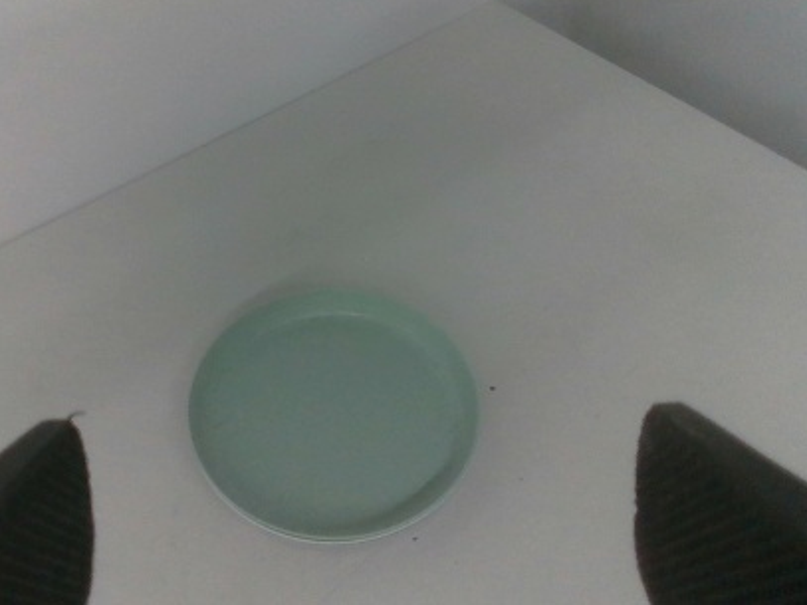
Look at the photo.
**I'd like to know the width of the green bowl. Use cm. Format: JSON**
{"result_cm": 19.0}

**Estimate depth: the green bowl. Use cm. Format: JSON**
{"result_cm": 61.7}

